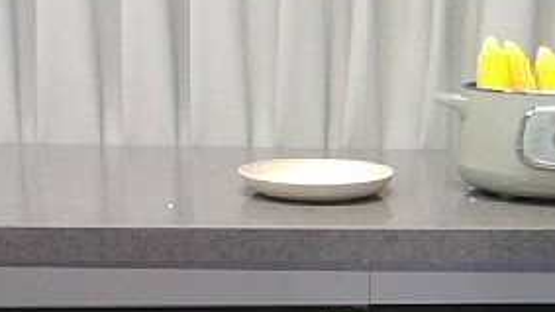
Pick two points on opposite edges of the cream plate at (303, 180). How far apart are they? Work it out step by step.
Real span ~ 16.7 cm
Endpoints: (246, 180), (387, 180)
Span in the image = 387 - 246 = 141 px
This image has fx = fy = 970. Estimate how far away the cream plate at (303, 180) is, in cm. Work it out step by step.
Depth = focal length * real span / span in the image = 970 * 16.7 / 141 = 114.9 cm
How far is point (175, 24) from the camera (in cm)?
157.5
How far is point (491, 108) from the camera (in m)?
1.154
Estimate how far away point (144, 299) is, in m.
1.026
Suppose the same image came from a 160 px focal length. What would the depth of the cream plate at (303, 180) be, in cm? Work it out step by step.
Depth = focal length * real span / span in the image = 160 * 16.7 / 141 = 19.0 cm
